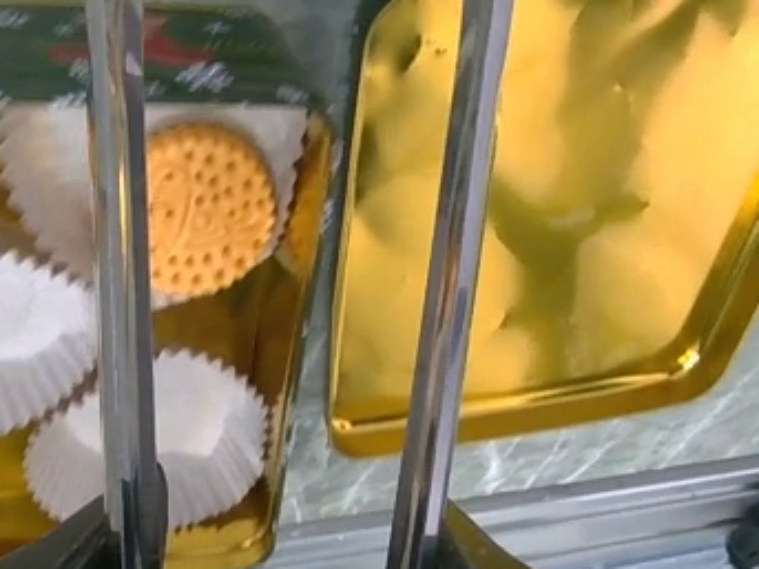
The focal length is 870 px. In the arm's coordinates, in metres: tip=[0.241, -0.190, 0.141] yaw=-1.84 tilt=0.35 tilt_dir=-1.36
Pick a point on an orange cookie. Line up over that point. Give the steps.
Orange cookie: pixel (211, 180)
Spot straight below the gripper: (283, 493)
Gap right in the picture ~ 0.012 m (measured parallel to the ground, though from here the point appears left of the landing spot)
Gap up in the picture ~ -0.001 m
Picture right, in the arm's axes = (cos(yaw), sin(yaw)) = (cos(-1.84), sin(-1.84)) = (-0.266, -0.964)
Picture up, in the arm's axes = (-sin(yaw), cos(yaw)) = (0.964, -0.266)
Move = gap right * picture right + gap up * picture up = 0.012 * (-0.266, -0.964) + (-0.001) * (0.964, -0.266) = (-0.004, -0.011) m
Goal = tip + move = (0.241, -0.190) + (-0.004, -0.011) = (0.237, -0.201) m
Distance to move = sqrt((-0.004)**2 + (-0.011)**2) = 0.012 m
Already lined up (within 0.02 m)? 0.012 < 0.02, so yes
